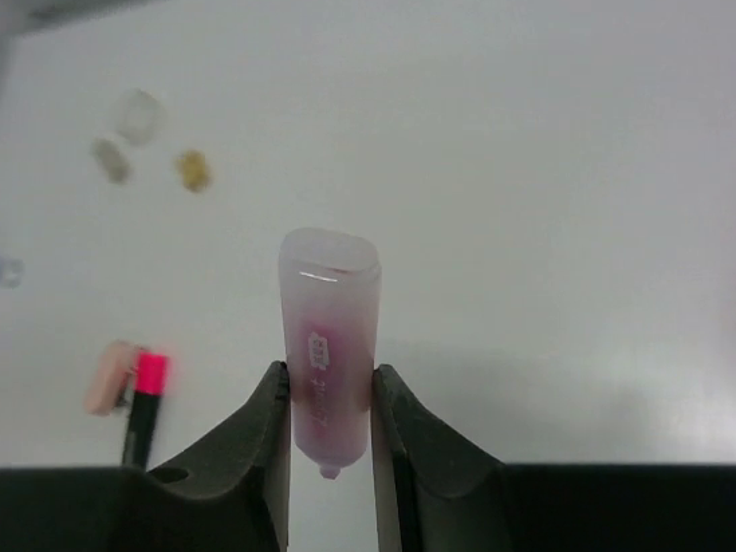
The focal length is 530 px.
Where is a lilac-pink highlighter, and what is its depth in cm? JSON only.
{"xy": [329, 269], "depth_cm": 11.4}
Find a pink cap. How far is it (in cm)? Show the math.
Position in the image: (153, 365)
Edges: (149, 394), (154, 354)
Apparent size = sqrt((154 - 149)^2 + (394 - 354)^2) = 40 px
True size: about 3.3 cm
Distance from the camera = focal length * true size / apparent size = 530 * 3.3 / 40 = 43.7 cm
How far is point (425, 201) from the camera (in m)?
0.370
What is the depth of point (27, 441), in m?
0.512
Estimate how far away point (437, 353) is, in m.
0.344
